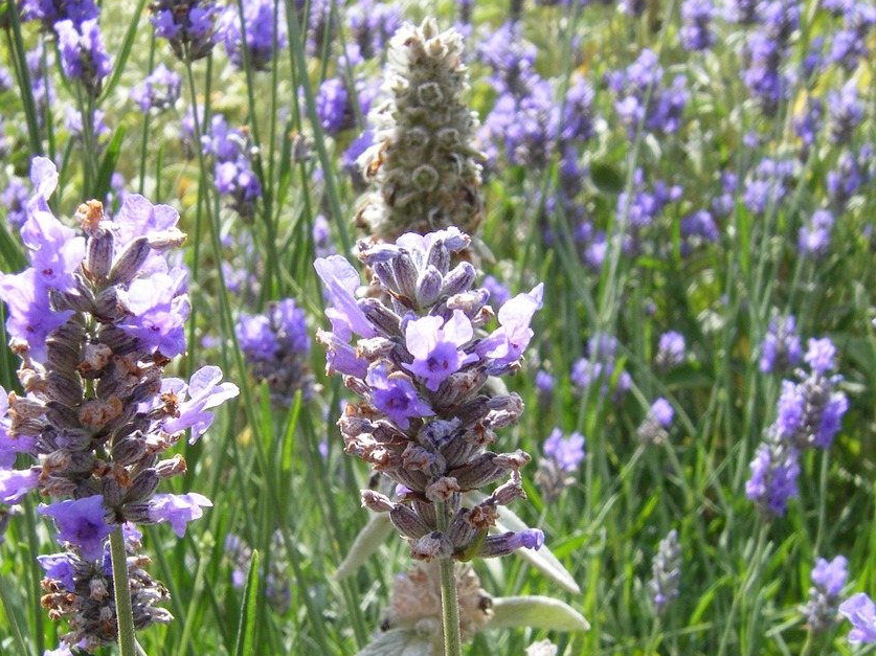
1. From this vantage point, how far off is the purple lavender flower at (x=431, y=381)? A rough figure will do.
23cm
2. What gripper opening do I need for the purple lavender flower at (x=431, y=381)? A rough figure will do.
2cm
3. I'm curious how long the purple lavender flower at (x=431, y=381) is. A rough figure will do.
4cm
